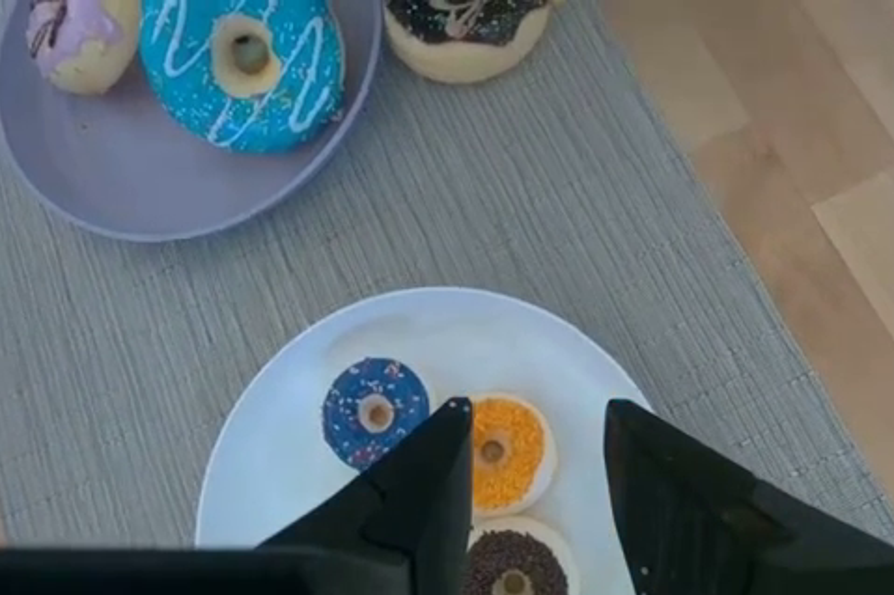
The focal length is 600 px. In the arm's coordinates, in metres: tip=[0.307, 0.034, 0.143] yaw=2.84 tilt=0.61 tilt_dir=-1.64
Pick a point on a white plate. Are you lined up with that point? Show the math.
White plate: at (265, 465)
Going straight down, the gripper lands at: (567, 461)
Gap right in the image ≈ -0.129 m
Gap up in the image ≈ -0.002 m
Image right, in the arm's axes = (cos(yaw), sin(yaw)) = (cos(2.84), sin(2.84)) = (-0.955, 0.297)
Image up, in the arm's axes = (-sin(yaw), cos(yaw)) = (-0.297, -0.955)
Move = gap right × image right + gap up × image up = -0.129 × (-0.955, 0.297) + (-0.002) × (-0.297, -0.955) = (0.124, -0.036) m
Target = tip + move = (0.307, 0.034) + (0.124, -0.036) = (0.431, -0.002) m
Length of the move = √(0.124² + (-0.036)²) = 0.129 m
Lined up (within 0.02 m)? 0.129 ≥ 0.02, so no
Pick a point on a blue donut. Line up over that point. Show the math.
Blue donut: at (247, 68)
Going straight down, the gripper lands at: (567, 461)
Gap right in the image ≈ -0.134 m
Gap up in the image ≈ 0.168 m
Image right, in the arm's axes = (cos(yaw), sin(yaw)) = (cos(2.84), sin(2.84)) = (-0.955, 0.297)
Image up, in the arm's axes = (-sin(yaw), cos(yaw)) = (-0.297, -0.955)
Move = gap right × image right + gap up × image up = -0.134 × (-0.955, 0.297) + 0.168 × (-0.297, -0.955) = (0.078, -0.200) m
Target = tip + move = (0.307, 0.034) + (0.078, -0.200) = (0.385, -0.166) m
Length of the move = √(0.078² + (-0.200)²) = 0.215 m
Lined up before moving (within 0.02 m)? 0.215 ≥ 0.02, so no
